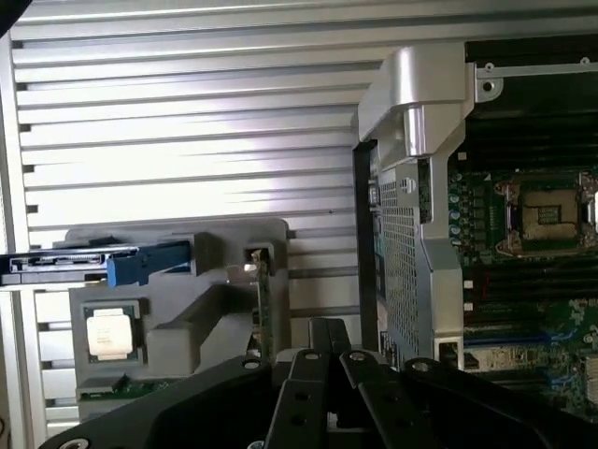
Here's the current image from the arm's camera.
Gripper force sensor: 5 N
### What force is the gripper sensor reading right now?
5 N

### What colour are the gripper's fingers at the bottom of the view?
The gripper's fingers are black.

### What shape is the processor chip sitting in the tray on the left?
Roughly square

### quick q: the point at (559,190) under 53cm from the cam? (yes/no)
yes

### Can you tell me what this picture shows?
A robot gripper is above a ribbed metal work surface, with a tray of computer parts on the left and an open computer chassis with a circuit board on the right.

